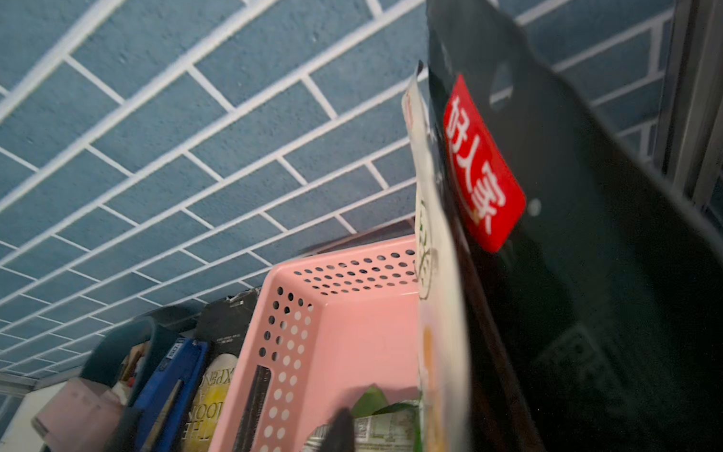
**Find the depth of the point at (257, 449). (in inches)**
11.7in

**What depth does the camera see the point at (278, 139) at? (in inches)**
10.7in

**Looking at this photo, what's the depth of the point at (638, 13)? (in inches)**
7.3in

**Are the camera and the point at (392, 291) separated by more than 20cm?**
yep

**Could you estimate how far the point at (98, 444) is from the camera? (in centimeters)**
42.3cm

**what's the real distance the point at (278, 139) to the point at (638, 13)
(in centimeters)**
25.9cm

